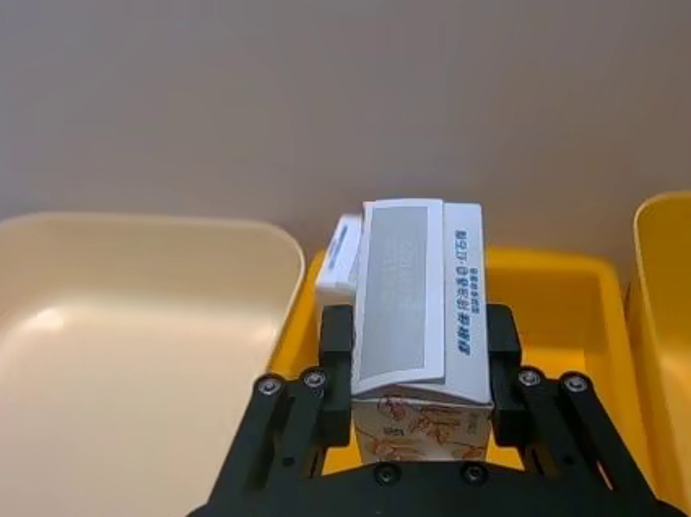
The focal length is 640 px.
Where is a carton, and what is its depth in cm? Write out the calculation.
Location: (420, 389)
Endpoints: (355, 331), (485, 329)
Size in the image = √((485 − 355)² + (331 − 329)²) = 130 px
Physical size ≈ 3.2 cm
Distance = focal length × physical size ÷ size in the image = 640 × 3.2 ÷ 130 = 15.8 cm
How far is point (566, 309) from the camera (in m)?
0.390
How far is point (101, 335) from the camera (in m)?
0.454
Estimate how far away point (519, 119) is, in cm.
34.3
